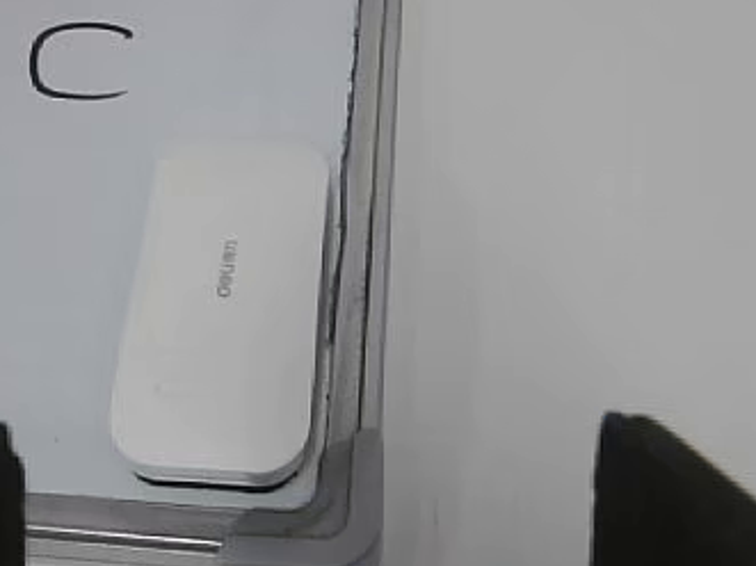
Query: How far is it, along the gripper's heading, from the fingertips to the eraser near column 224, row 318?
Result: 22.2 centimetres
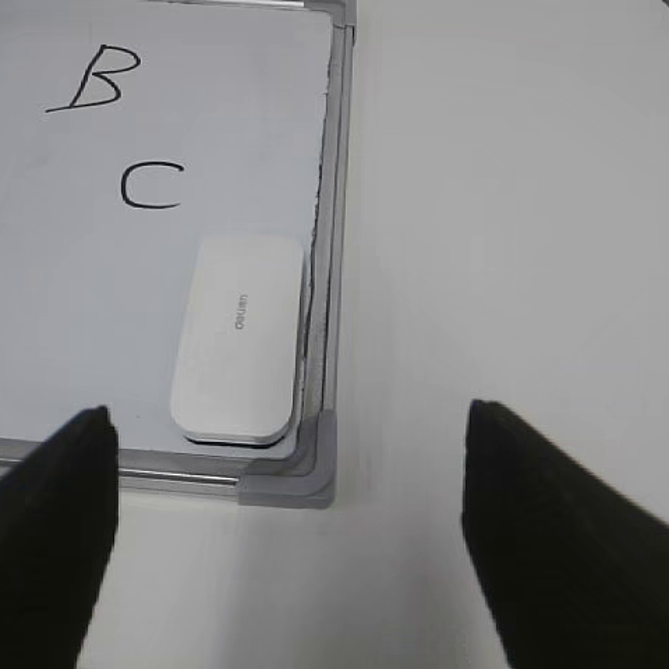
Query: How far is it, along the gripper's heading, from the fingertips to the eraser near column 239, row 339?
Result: 22.3 centimetres
